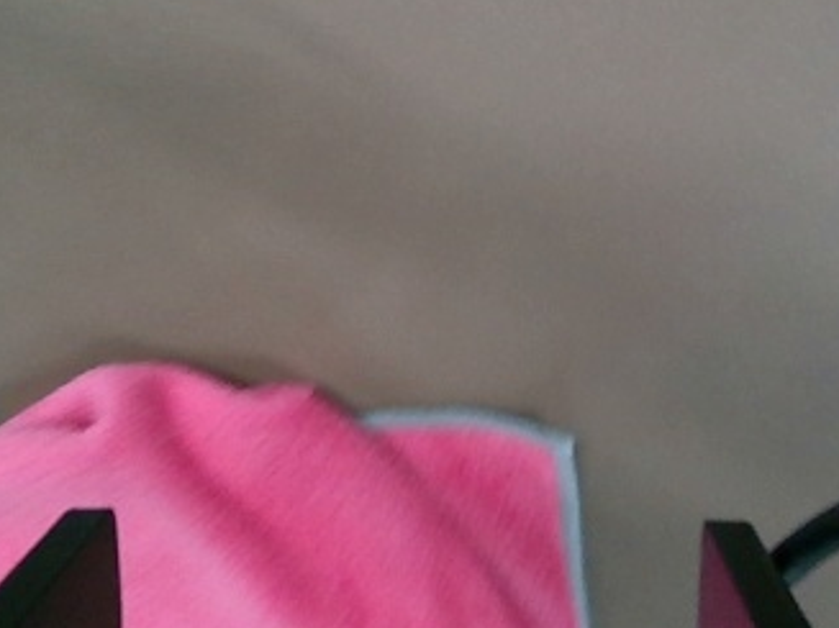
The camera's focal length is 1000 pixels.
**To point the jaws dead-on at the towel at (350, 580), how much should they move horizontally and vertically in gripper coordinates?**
left 2.7 cm; down 7.2 cm

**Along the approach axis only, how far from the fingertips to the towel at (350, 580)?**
11.5 cm

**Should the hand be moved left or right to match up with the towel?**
left

